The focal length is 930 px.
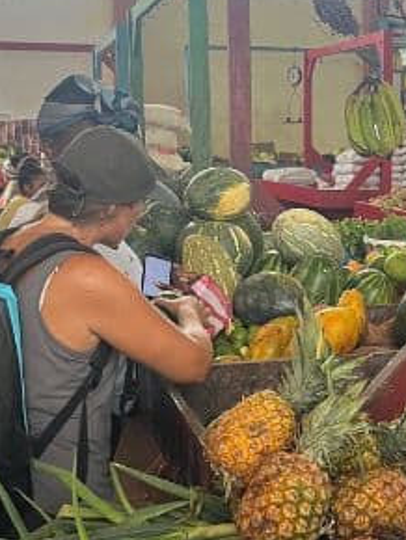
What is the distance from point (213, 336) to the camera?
10.5 ft

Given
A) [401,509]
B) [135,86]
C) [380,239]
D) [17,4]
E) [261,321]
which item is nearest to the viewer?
[401,509]

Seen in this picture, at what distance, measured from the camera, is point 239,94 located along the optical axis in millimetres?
6815

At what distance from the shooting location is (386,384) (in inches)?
90.2

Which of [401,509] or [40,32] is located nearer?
[401,509]

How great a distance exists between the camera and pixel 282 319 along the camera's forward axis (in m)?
3.33

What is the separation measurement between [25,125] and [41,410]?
1049cm

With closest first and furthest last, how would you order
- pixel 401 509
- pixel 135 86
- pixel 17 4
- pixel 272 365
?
pixel 401 509 < pixel 272 365 < pixel 135 86 < pixel 17 4

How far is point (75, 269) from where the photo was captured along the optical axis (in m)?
2.51

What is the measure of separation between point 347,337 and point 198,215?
1.53m

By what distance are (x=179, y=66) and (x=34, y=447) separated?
11.2 meters

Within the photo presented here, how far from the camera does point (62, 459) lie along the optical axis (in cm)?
270

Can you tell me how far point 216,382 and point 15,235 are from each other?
0.73 meters

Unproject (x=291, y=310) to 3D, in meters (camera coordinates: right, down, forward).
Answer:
(0.33, 0.15, 3.44)

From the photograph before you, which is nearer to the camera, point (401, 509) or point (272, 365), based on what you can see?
point (401, 509)

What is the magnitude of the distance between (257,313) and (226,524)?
1583 millimetres

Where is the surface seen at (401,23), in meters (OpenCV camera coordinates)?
(2.71, -3.38, 12.57)

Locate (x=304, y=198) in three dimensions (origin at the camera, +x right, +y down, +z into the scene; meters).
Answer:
(1.07, -0.76, 9.77)

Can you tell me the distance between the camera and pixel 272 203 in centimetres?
882

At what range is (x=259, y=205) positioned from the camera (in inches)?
339

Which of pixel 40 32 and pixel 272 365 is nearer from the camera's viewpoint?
pixel 272 365

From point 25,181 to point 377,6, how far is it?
8245mm

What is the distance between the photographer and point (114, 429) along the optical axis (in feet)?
9.34
